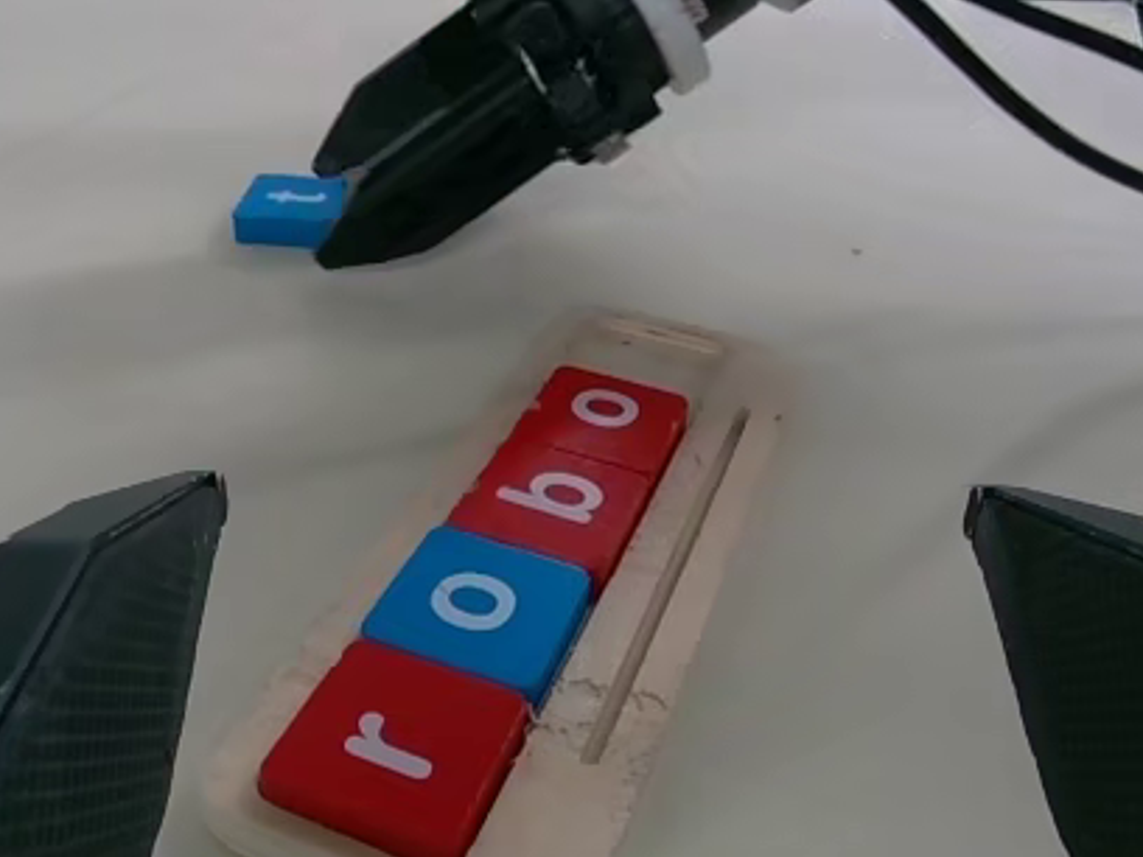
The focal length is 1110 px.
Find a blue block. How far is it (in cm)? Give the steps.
Position in the image: (486, 609)
Opposite edges: (399, 574), (569, 641)
Size in the image = sqrt((569 - 399)**2 + (641 - 574)**2) = 183 px
Actual size ~ 3.1 cm
Distance = focal length * actual size / size in the image = 1110 * 3.1 / 183 = 18.8 cm
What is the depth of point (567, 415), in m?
0.234
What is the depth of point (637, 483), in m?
0.213
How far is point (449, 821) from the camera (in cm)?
14.6
